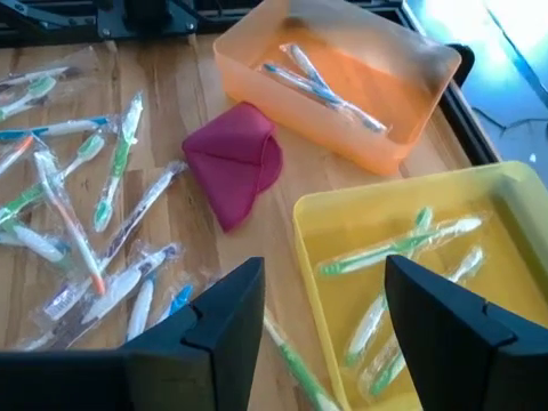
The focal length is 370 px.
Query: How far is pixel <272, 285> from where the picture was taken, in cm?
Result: The camera is 35.4 cm from pixel <272, 285>.
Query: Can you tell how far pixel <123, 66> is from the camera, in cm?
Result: Somewhere near 48.8 cm.
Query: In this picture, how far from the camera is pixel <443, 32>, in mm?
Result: That's 1982 mm.
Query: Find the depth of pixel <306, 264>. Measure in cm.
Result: 30.2 cm from the camera.
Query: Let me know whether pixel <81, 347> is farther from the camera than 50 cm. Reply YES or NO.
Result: NO
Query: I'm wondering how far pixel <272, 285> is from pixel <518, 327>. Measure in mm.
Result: I get 302 mm.
